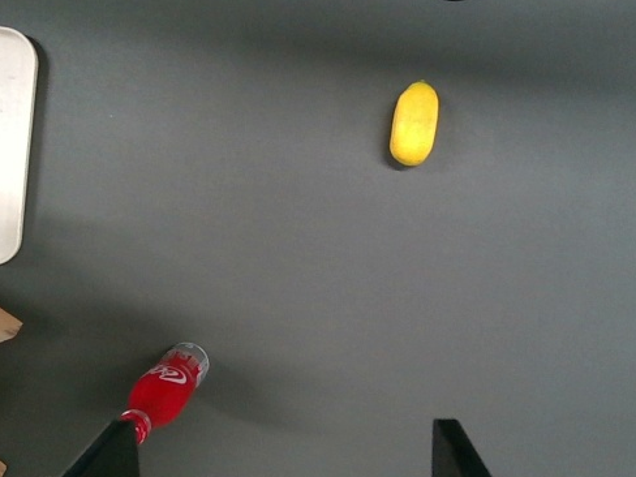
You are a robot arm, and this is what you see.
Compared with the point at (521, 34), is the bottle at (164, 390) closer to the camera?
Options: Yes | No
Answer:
Yes
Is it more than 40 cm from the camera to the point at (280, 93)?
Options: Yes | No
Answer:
Yes
